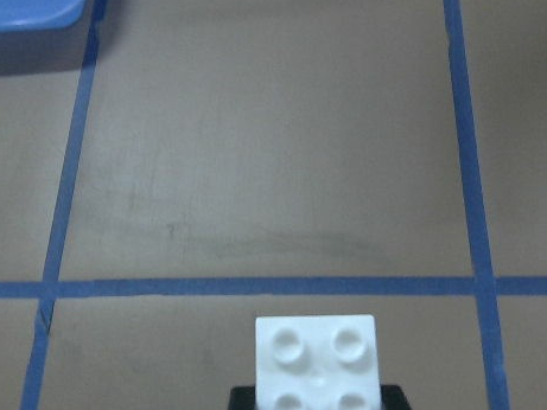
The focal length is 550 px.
From this vantage point, how far off is the spot at (56, 74)? (Unit: centimetres) Just the number.
38
Does the spot at (342, 394) appear deeper in the image than the spot at (217, 271)?
no
Quick one: depth of the spot at (33, 335)? (Unit: centimetres) Just the number.
31
